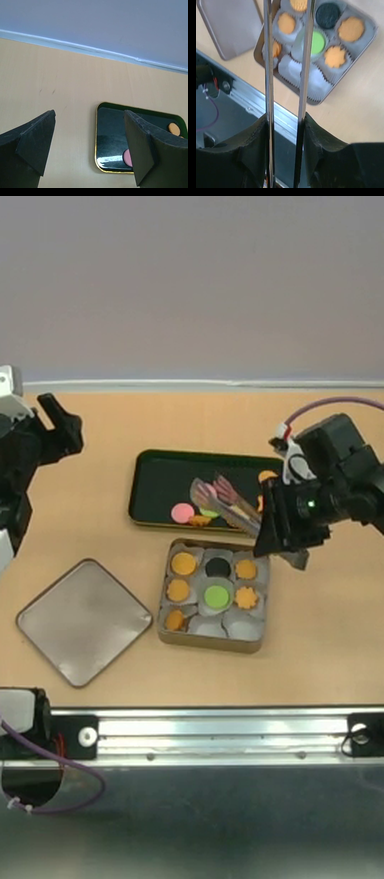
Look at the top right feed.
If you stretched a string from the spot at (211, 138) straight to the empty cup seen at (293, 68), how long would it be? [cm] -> 53.4cm
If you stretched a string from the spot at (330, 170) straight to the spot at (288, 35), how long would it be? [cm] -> 32.5cm
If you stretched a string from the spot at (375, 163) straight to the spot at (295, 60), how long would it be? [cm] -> 31.7cm
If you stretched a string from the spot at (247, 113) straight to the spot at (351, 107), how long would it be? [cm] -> 32.2cm
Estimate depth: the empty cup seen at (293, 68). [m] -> 0.349m
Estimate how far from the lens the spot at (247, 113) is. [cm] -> 50.4cm
